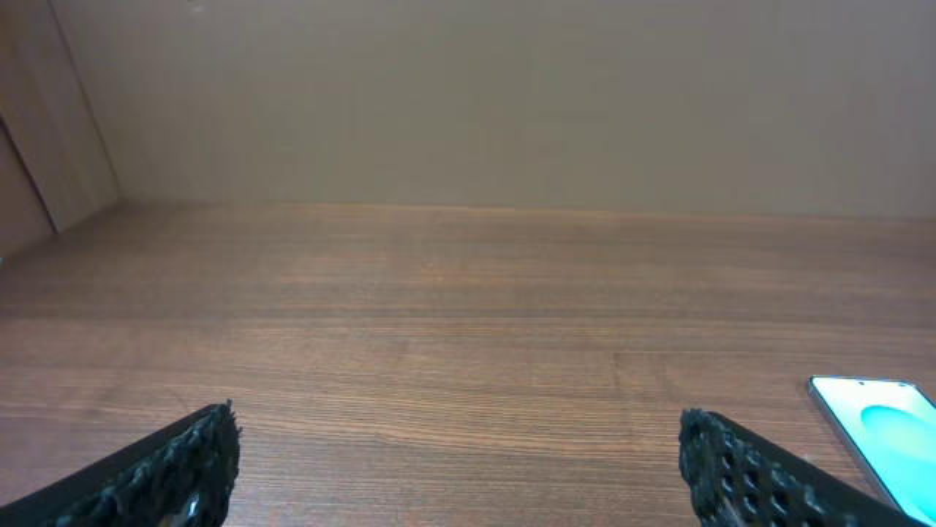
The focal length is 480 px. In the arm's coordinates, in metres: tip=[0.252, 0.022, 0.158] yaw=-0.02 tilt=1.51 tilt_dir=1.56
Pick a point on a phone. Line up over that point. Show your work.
Phone: pixel (879, 410)
Going straight down, the gripper lands: below the picture
Offset right in the picture ≈ 0.274 m
Offset up in the picture ≈ 0.162 m
Picture right, in the arm's axes = (cos(yaw), sin(yaw)) = (cos(-0.02), sin(-0.02)) = (1.000, -0.020)
Picture up, in the arm's axes = (-sin(yaw), cos(yaw)) = (0.020, 1.000)
Move = offset right × picture right + offset up × picture up = 0.274 × (1.000, -0.020) + 0.162 × (0.020, 1.000) = (0.277, 0.157) m
New position = tip + move = (0.252, 0.022) + (0.277, 0.157) = (0.529, 0.179) m
Length of the move = √(0.277² + 0.157²) = 0.318 m
Lined up to begin with (within 0.02 m)? 0.318 ≥ 0.02, so no
